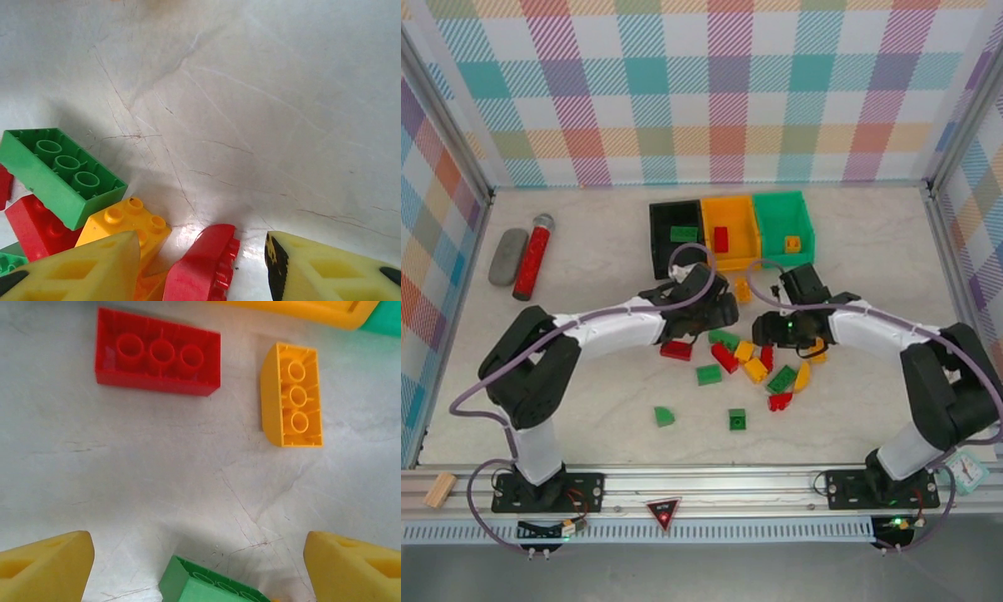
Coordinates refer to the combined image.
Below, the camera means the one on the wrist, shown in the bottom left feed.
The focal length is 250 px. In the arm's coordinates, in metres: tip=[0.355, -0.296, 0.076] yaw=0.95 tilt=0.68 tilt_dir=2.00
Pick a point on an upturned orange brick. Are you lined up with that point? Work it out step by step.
Upturned orange brick: pixel (293, 395)
Going straight down, the gripper lands at: (164, 524)
Error right in the picture ≈ 0.077 m
Error up in the picture ≈ 0.078 m
Picture right, in the arm's axes = (cos(yaw), sin(yaw)) = (cos(0.95), sin(0.95)) = (0.582, 0.813)
Picture up, in the arm's axes = (-sin(yaw), cos(yaw)) = (-0.813, 0.582)
Move = error right × picture right + error up × picture up = 0.077 × (0.582, 0.813) + 0.078 × (-0.813, 0.582) = (-0.019, 0.108) m
Goal = tip + move = (0.355, -0.296) + (-0.019, 0.108) = (0.336, -0.188) m
Length of the move = √((-0.019)² + 0.108²) = 0.110 m
Lined up (within 0.02 m)? 0.110 ≥ 0.02, so no
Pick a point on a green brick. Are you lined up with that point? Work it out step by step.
Green brick: pixel (210, 586)
Going straight down, the gripper lands at: (164, 524)
Error right in the picture ≈ 0.014 m
Error up in the picture ≈ -0.025 m
Picture right, in the arm's axes = (cos(yaw), sin(yaw)) = (cos(0.95), sin(0.95)) = (0.582, 0.813)
Picture up, in the arm's axes = (-sin(yaw), cos(yaw)) = (-0.813, 0.582)
Move = error right × picture right + error up × picture up = 0.014 × (0.582, 0.813) + (-0.025) × (-0.813, 0.582) = (0.028, -0.003) m
Goal = tip + move = (0.355, -0.296) + (0.028, -0.003) = (0.383, -0.299) m
Length of the move = √(0.028² + (-0.003)²) = 0.028 m
Lined up (within 0.02 m)? 0.028 ≥ 0.02, so no
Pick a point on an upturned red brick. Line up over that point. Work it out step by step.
Upturned red brick: pixel (158, 358)
Going straight down, the gripper lands at: (164, 524)
Error right in the picture ≈ -0.010 m
Error up in the picture ≈ 0.089 m
Picture right, in the arm's axes = (cos(yaw), sin(yaw)) = (cos(0.95), sin(0.95)) = (0.582, 0.813)
Picture up, in the arm's axes = (-sin(yaw), cos(yaw)) = (-0.813, 0.582)
Move = error right × picture right + error up × picture up = -0.010 × (0.582, 0.813) + 0.089 × (-0.813, 0.582) = (-0.078, 0.044) m
Goal = tip + move = (0.355, -0.296) + (-0.078, 0.044) = (0.277, -0.252) m
Length of the move = √((-0.078)² + 0.044²) = 0.090 m
Lined up to begin with (within 0.02 m)? 0.090 ≥ 0.02, so no
